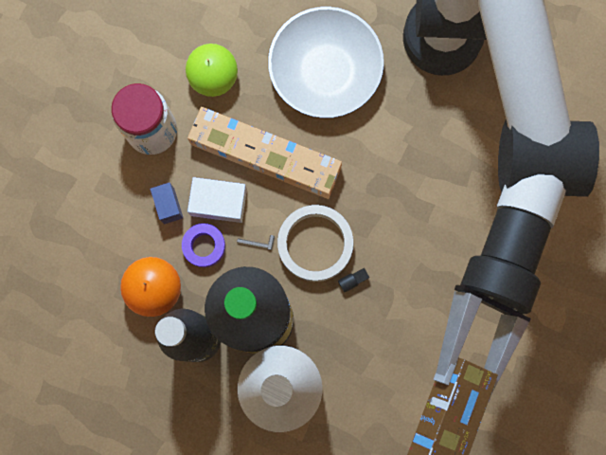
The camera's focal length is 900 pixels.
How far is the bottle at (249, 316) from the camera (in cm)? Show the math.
Actual span ≈ 8.8 cm
Edges: (234, 269), (260, 349)
Span in pixels = √((260 − 234)² + (349 − 269)²) = 84 px
Depth = focal length × actual span ÷ span in pixels = 900 × 8.8 ÷ 84 = 94.3 cm
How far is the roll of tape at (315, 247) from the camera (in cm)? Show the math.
Actual span ≈ 9.7 cm
Edges: (315, 206), (315, 281)
Span in pixels = 281 − 206 = 75 px
Depth = focal length × actual span ÷ span in pixels = 900 × 9.7 ÷ 75 = 116.4 cm
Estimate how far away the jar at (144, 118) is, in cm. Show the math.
Actual span ≈ 6.6 cm
Edges: (122, 133), (166, 104)
Span in pixels = √((166 − 122)² + (133 − 104)²) = 53 px
Depth = focal length × actual span ÷ span in pixels = 900 × 6.6 ÷ 53 = 112.1 cm
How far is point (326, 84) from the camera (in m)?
1.22
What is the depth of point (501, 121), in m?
1.21
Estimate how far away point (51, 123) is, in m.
1.22
